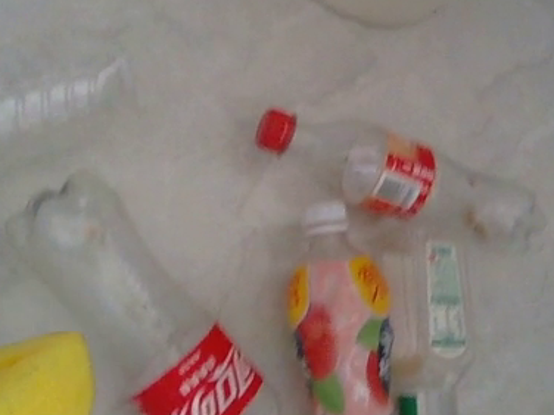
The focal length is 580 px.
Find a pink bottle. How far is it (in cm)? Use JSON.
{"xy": [339, 296], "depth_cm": 35.6}
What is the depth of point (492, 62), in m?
0.593
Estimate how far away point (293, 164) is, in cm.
44.3
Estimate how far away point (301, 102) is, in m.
0.466
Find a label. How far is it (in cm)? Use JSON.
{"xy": [192, 406], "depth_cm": 29.7}
